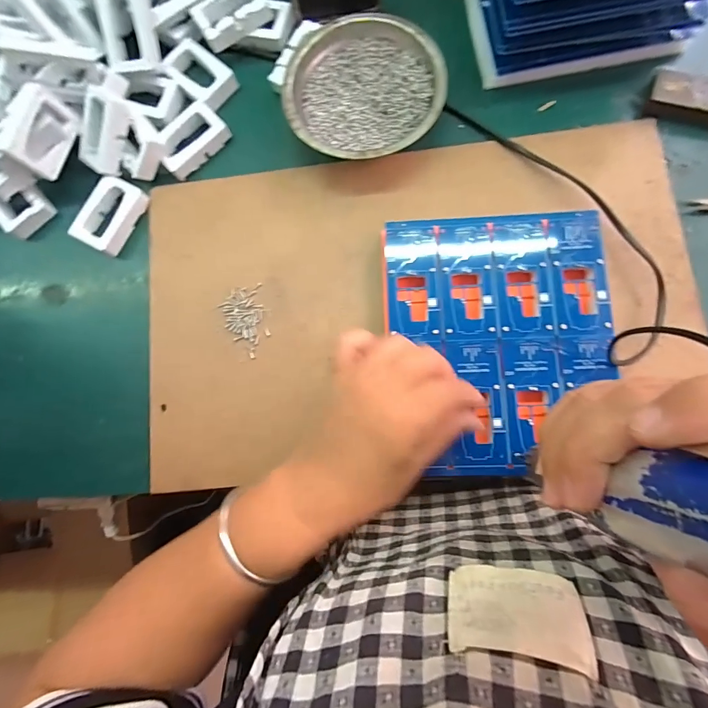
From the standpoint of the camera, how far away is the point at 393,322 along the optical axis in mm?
287

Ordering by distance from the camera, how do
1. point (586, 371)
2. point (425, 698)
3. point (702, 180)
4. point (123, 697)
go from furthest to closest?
1. point (702, 180)
2. point (586, 371)
3. point (123, 697)
4. point (425, 698)

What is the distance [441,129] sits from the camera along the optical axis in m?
0.325

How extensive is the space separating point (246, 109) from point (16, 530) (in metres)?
1.175

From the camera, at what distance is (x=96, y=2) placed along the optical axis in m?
0.308

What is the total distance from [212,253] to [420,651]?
30.2cm

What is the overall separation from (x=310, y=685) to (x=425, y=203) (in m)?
0.314

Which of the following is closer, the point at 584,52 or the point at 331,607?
the point at 331,607

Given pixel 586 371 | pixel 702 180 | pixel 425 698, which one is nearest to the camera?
pixel 425 698

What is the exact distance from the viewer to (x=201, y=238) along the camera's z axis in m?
0.324

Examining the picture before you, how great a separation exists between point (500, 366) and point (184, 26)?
405mm

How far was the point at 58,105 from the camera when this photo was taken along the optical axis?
1.026 feet

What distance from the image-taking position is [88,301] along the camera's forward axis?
0.340 meters

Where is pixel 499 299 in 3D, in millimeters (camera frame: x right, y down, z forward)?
(109, -41, 282)

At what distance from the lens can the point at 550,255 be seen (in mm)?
281

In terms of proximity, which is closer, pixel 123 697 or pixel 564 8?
pixel 123 697

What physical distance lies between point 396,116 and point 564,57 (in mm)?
150

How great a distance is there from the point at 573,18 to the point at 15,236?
500mm

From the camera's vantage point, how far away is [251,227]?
325mm

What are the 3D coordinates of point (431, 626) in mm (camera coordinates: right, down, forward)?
(35, 121, 174)

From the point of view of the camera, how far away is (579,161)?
309 millimetres

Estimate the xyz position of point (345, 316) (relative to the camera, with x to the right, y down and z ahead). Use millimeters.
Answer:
(-7, -31, 307)

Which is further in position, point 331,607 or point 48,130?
point 48,130
